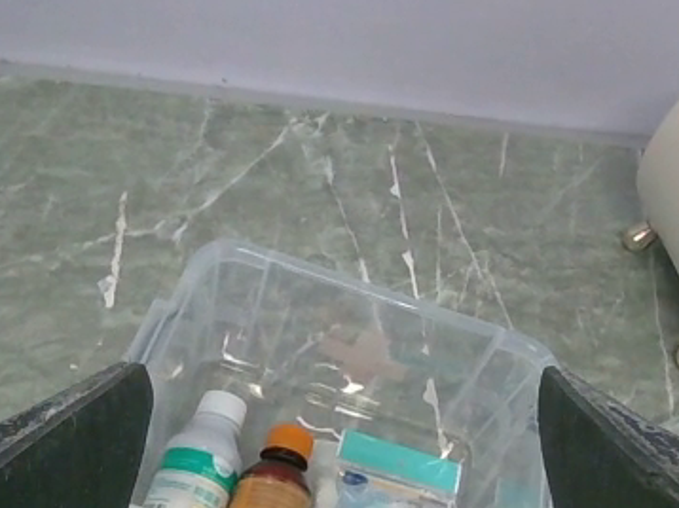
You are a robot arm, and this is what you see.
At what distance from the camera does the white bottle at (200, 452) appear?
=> 41.5 cm or so.
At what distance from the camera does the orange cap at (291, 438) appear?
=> 44.1 cm or so.
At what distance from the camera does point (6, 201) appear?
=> 54.6 cm or so.
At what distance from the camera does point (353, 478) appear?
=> 44.5 cm or so.
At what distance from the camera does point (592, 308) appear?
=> 60.7 cm or so.
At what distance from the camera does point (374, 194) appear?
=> 63.3 cm or so.
